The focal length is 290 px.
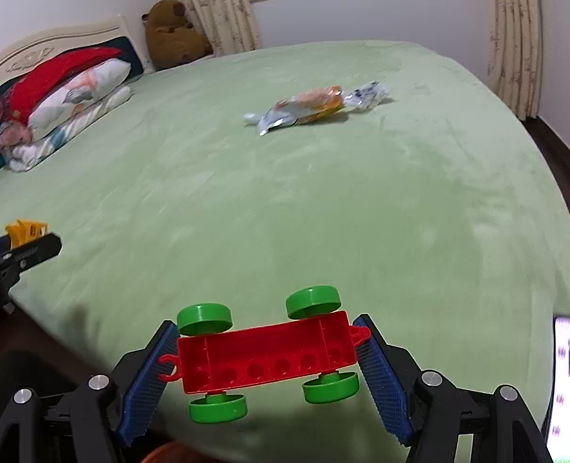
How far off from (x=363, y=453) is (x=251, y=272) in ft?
0.474

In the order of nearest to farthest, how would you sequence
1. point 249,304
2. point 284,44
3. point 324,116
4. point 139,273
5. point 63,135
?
point 249,304 < point 139,273 < point 324,116 < point 63,135 < point 284,44

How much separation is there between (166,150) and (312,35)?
1971mm

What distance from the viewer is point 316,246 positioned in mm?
220

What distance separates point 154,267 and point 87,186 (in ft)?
1.112

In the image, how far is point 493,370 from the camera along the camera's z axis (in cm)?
12.2

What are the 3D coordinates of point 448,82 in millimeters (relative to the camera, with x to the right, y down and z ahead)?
(389, -353, 540)

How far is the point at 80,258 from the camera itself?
10.67 inches

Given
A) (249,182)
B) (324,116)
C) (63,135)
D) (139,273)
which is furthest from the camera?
(63,135)

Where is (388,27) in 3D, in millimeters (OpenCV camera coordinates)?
(764, -1473, 1612)

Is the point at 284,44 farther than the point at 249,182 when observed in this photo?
Yes

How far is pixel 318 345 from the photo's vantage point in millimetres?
97

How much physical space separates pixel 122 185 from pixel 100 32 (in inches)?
78.38

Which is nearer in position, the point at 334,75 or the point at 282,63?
the point at 334,75

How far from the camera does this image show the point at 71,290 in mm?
237

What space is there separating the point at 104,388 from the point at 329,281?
6.04 inches

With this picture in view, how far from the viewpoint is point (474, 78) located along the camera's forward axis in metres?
0.582

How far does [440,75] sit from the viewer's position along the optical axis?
1.961 ft

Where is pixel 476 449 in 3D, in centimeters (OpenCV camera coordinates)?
(5.9, 6.2, 5.3)

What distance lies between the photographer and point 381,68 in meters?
0.682

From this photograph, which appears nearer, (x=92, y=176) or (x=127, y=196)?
(x=127, y=196)

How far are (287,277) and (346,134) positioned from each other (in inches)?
9.77

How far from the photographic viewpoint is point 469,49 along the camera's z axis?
57.86 inches
